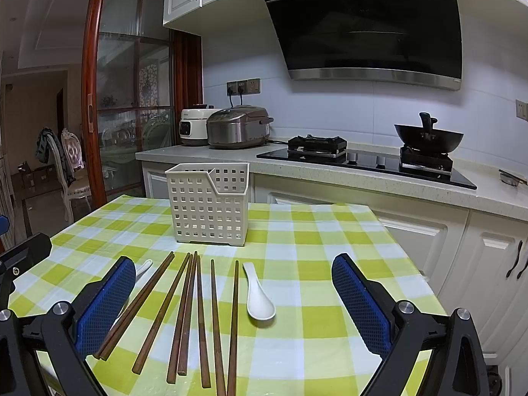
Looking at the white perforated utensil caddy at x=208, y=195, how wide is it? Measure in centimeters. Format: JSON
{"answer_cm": 14.6}
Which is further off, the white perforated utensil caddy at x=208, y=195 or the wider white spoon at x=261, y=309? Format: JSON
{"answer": "white perforated utensil caddy"}
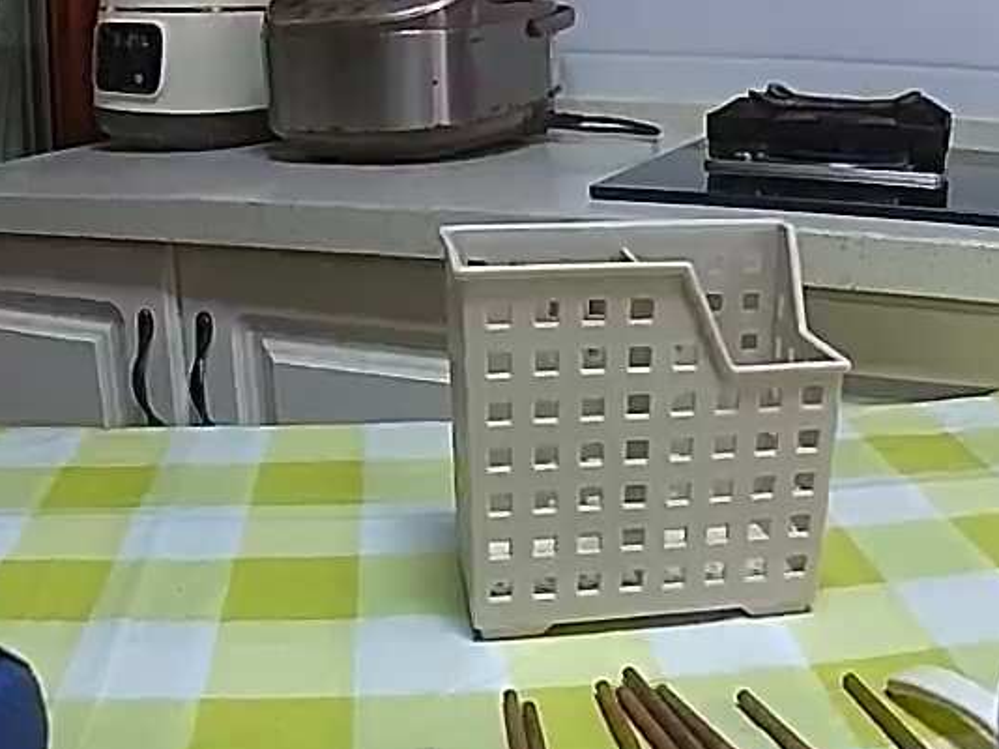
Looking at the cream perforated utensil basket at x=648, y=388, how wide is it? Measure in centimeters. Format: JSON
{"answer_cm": 14.5}
